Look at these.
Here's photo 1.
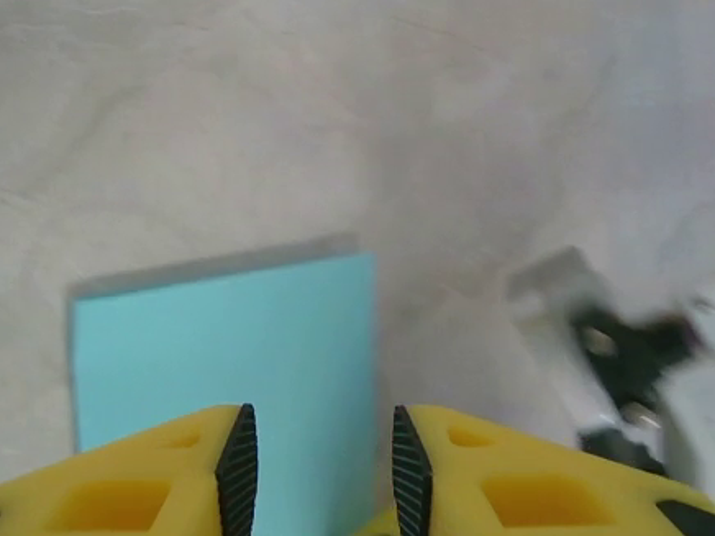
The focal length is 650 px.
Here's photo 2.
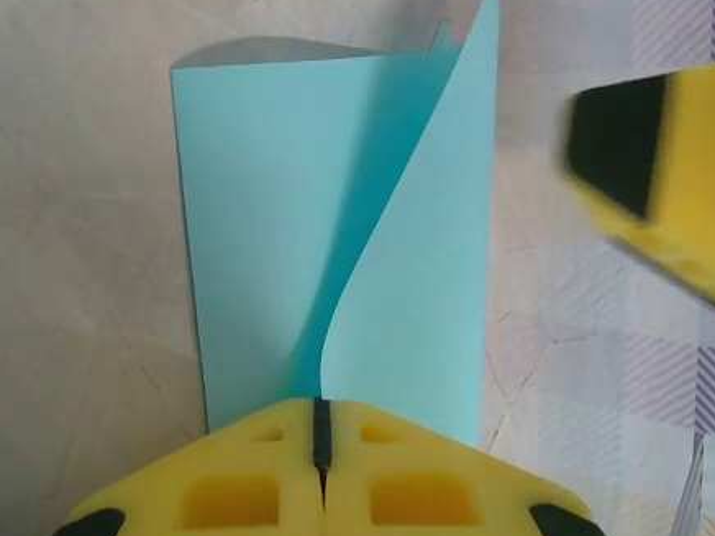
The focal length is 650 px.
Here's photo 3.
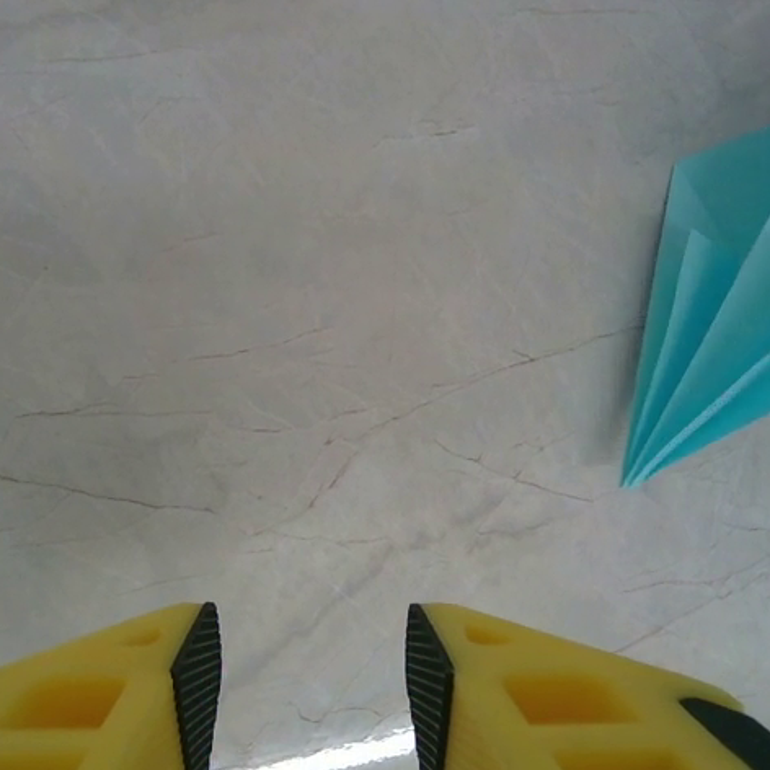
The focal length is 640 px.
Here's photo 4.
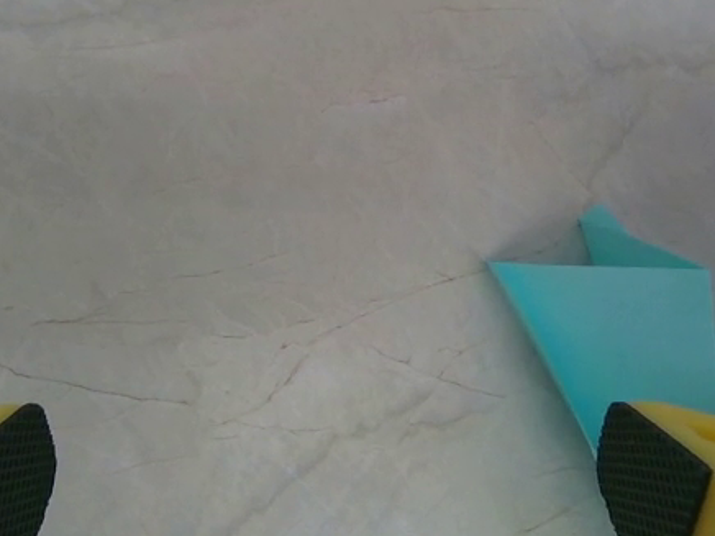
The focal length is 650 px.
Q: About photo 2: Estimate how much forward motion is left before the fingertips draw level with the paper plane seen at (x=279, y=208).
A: 14 mm
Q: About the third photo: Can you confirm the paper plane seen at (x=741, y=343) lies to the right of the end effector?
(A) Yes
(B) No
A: A
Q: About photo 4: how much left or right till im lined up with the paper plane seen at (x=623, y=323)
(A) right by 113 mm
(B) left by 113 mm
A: A
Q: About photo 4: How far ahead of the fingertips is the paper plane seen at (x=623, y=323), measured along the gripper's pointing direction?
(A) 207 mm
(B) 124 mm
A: B
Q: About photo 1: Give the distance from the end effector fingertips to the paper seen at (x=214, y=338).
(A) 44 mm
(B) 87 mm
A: B
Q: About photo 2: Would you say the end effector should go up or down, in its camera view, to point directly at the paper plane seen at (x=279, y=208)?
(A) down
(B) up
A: B
